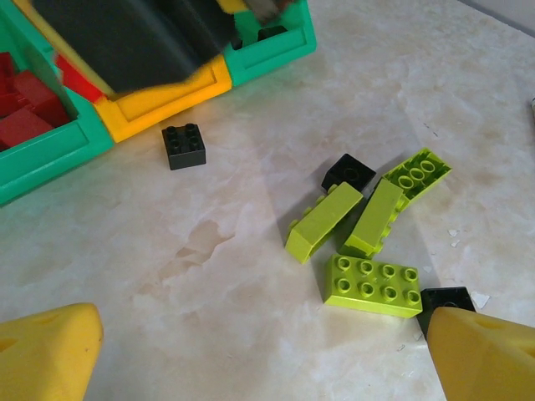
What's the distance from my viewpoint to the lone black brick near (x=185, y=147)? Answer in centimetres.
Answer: 27.6 cm
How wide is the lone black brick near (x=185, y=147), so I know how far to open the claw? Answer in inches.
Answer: 1.2 in
